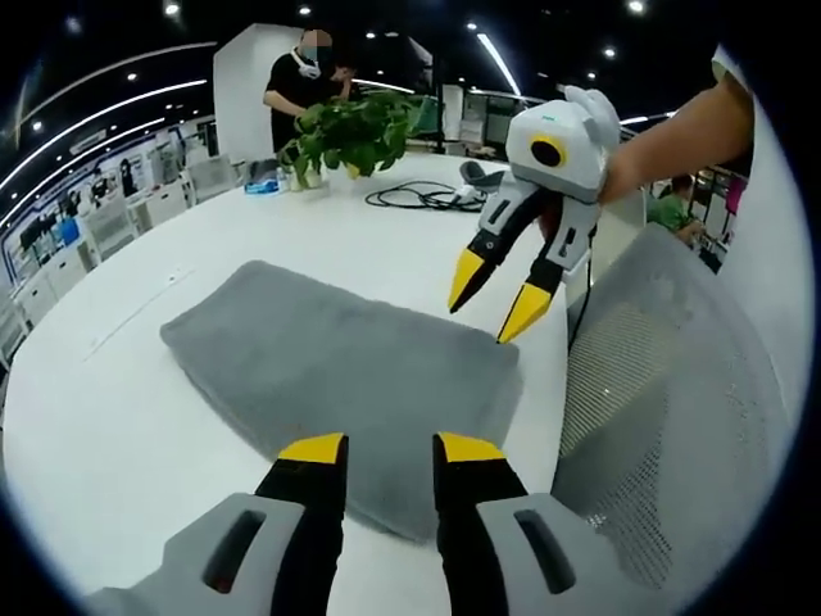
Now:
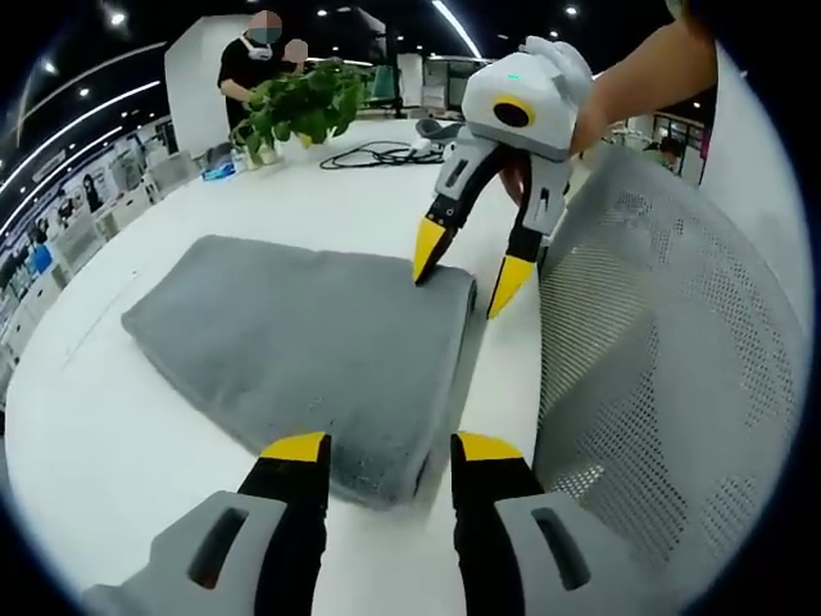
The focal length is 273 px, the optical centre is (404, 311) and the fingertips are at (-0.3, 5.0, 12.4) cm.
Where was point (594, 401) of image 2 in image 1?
[605, 456]
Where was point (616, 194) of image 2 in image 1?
[648, 271]
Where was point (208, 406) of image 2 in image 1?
[243, 426]
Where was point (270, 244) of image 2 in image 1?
[317, 282]
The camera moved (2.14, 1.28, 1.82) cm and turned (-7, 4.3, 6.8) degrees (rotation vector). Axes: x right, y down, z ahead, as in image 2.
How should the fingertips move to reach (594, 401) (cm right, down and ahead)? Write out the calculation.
In image 1: (605, 456)
Lens distortion: too large to triangulate
Depth by eye ≈ 13.3 cm
Right of the camera ≈ 12.0 cm
Down from the camera ≈ 5.6 cm
From the fingertips = (right, down, depth) − fingertips = (12.0, 5.6, 13.3) − (-0.3, 5.0, 12.4) = (12.3, 0.6, 0.9) cm
Would the fingertips close on that exact spot? no
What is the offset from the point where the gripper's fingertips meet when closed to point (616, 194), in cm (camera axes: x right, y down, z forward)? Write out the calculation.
In image 1: (648, 271)
Lens distortion: too large to triangulate
Depth by eye ≈ 18.3 cm
Right of the camera ≈ 20.4 cm
Down from the camera ≈ -11.3 cm
From the fingertips = (right, down, depth) − fingertips = (20.4, -11.3, 18.3) − (-0.3, 5.0, 12.4) = (20.7, -16.3, 5.9) cm
Would the fingertips close on that exact spot? no
